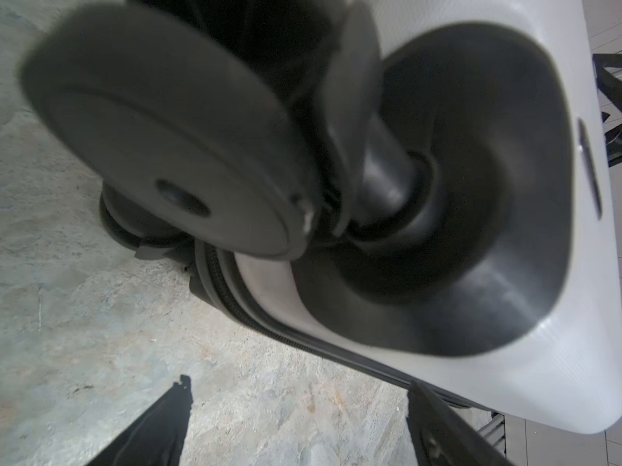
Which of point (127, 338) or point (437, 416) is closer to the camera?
point (437, 416)

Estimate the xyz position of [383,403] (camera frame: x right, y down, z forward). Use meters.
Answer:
(0.098, 0.217, 0.348)

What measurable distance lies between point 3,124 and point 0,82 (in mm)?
23

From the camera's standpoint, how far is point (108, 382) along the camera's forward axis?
0.16m

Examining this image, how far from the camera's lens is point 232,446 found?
21.1 centimetres

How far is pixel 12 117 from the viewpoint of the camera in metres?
0.15

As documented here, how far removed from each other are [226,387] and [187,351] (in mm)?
47

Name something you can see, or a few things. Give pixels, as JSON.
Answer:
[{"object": "luggage wheel", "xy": [164, 133]}]

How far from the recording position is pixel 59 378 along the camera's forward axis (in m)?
0.15

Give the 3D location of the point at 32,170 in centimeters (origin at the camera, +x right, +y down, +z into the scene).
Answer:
(-17.0, -3.6, 15.3)

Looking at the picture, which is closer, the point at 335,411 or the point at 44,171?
the point at 44,171

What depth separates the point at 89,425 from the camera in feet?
0.51

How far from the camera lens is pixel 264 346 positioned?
24.1 centimetres

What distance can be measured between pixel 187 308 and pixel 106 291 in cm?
5.4

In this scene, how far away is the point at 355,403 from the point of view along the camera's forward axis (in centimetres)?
31.2

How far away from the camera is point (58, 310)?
0.15m

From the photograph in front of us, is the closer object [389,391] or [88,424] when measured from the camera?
[88,424]

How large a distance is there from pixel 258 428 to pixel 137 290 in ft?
0.51
